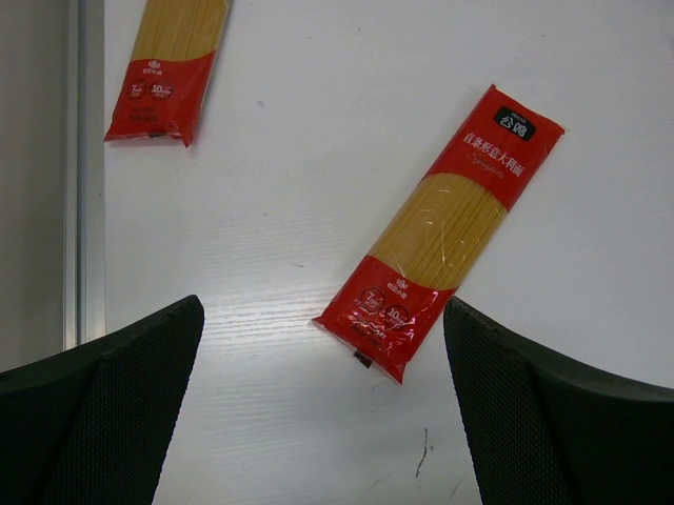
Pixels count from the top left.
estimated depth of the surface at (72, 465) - 3.0 inches
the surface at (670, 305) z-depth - 15.1 inches
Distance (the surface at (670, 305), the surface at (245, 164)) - 16.6 inches
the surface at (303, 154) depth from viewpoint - 15.8 inches
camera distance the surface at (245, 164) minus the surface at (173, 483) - 2.4 inches
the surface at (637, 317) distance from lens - 14.9 inches
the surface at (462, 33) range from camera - 17.2 inches
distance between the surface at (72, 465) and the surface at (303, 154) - 13.9 inches
